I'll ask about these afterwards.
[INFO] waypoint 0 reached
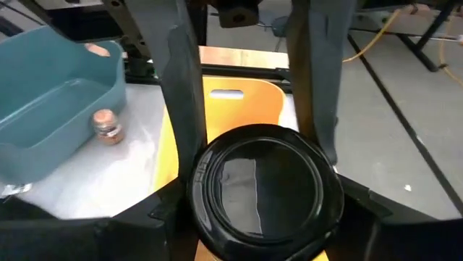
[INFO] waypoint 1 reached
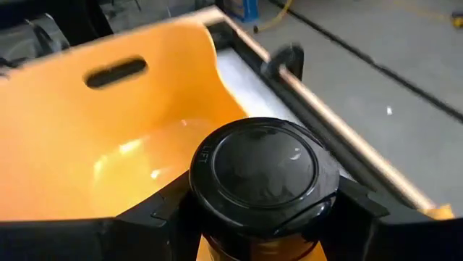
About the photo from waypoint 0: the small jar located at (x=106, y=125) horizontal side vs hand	left
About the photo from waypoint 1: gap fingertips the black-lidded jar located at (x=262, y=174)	0.036 metres
